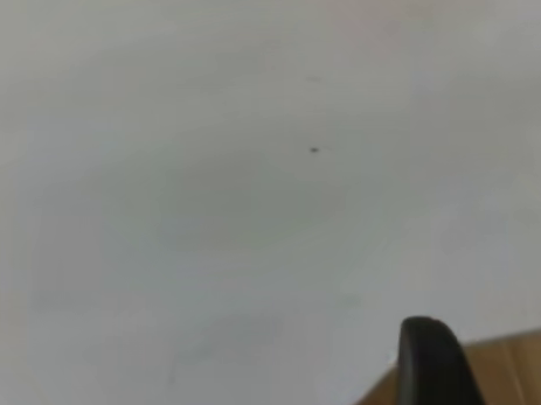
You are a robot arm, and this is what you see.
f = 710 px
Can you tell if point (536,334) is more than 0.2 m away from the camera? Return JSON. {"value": true}
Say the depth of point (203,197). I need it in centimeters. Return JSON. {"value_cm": 44.2}
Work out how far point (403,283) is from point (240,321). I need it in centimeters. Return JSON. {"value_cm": 9.9}
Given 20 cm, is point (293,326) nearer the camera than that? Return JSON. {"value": false}
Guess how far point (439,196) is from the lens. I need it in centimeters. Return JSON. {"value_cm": 44.2}
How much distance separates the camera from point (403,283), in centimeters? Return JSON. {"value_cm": 42.2}
